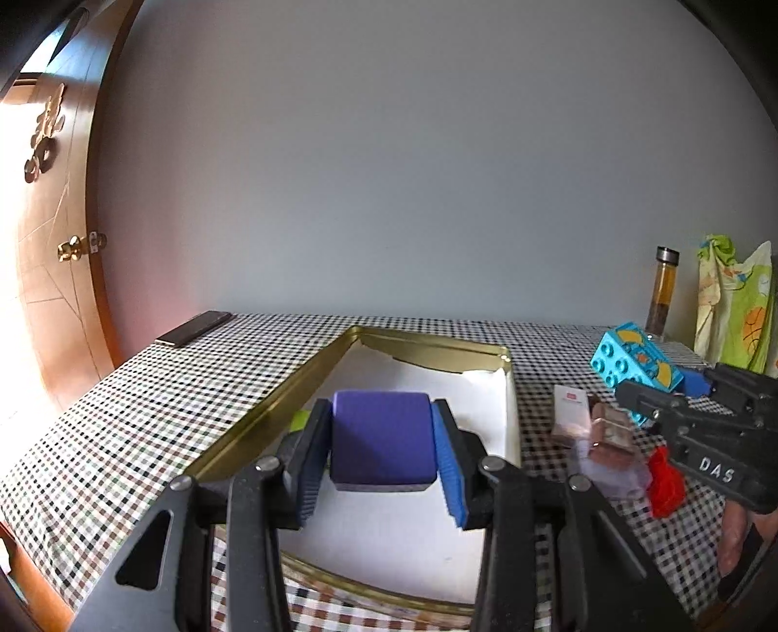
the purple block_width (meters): 0.036
